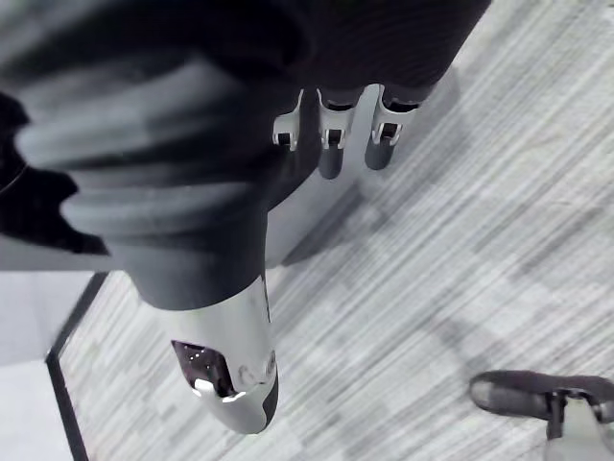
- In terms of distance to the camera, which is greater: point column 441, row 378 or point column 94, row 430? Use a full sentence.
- Of point column 441, row 378 and point column 94, row 430, the more remote from the camera is point column 94, row 430.
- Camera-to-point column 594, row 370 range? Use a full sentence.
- Point column 594, row 370 is at a depth of 420 mm.
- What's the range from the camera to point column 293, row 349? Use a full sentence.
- By my estimate, point column 293, row 349 is 690 mm from the camera.
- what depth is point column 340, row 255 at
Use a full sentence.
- From where the picture was taken, point column 340, row 255 is about 645 mm away.
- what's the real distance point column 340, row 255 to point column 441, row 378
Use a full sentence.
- As the crow flies, point column 340, row 255 to point column 441, row 378 is 299 mm.
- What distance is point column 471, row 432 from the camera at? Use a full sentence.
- Along the camera's viewing axis, point column 471, row 432 is 494 mm out.
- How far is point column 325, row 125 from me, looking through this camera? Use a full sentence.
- Point column 325, row 125 lies at roughly 146 mm from the camera.
